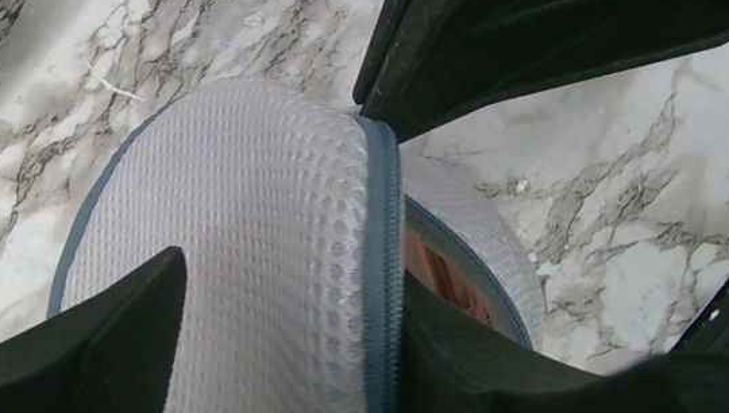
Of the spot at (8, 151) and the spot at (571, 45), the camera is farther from the spot at (8, 151).
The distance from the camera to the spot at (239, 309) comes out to 130 millimeters.
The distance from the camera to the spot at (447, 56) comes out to 125 millimeters.
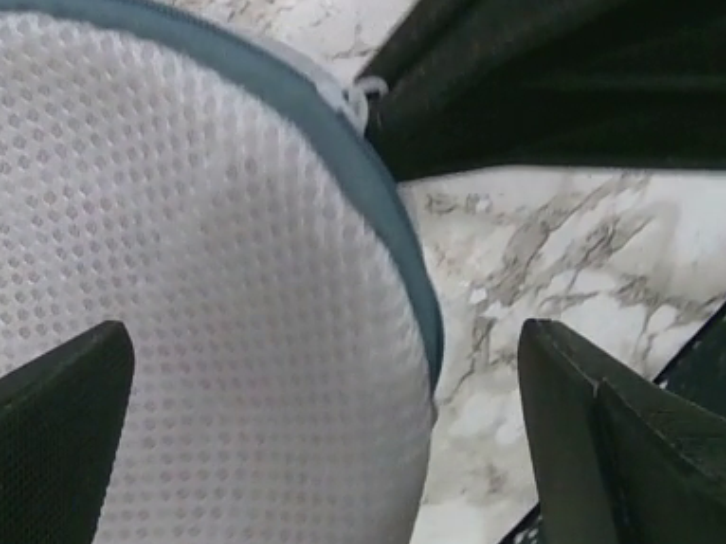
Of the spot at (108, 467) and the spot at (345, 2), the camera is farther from the spot at (345, 2).
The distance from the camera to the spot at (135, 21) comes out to 134 millimeters.
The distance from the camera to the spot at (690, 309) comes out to 372 millimeters.
